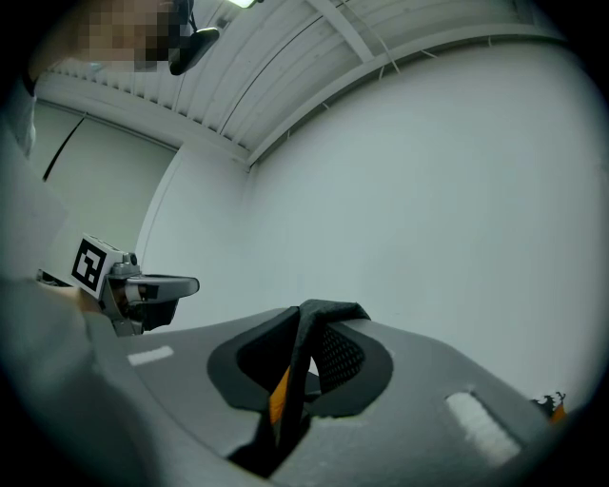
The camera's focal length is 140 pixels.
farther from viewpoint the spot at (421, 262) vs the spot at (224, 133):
spot at (224, 133)
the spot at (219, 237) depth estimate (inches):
58.0
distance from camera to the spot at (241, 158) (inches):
66.9
